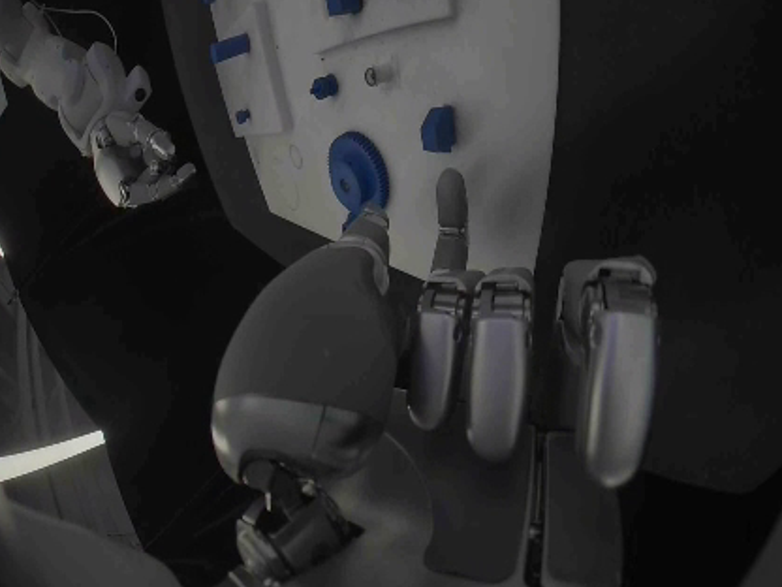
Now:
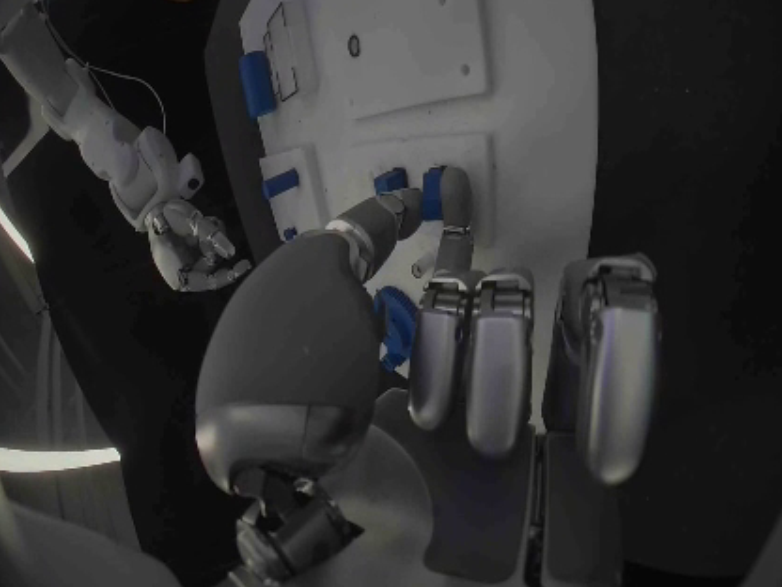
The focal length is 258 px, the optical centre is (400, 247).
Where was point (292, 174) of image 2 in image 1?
[242, 38]
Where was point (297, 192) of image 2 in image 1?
[248, 59]
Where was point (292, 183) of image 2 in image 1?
[242, 49]
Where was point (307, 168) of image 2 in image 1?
[258, 26]
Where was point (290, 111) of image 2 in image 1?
out of view
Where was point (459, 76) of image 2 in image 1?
out of view
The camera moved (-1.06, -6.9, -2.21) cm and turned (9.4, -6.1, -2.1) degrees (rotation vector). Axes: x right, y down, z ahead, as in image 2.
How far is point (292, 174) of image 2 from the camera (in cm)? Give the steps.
Same point in image 1: (242, 38)
Lens distortion: too large to triangulate
Estimated depth ≈ 24.0 cm
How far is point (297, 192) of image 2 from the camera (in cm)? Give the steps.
Same point in image 1: (248, 59)
Lens distortion: too large to triangulate
Estimated depth ≈ 25.8 cm
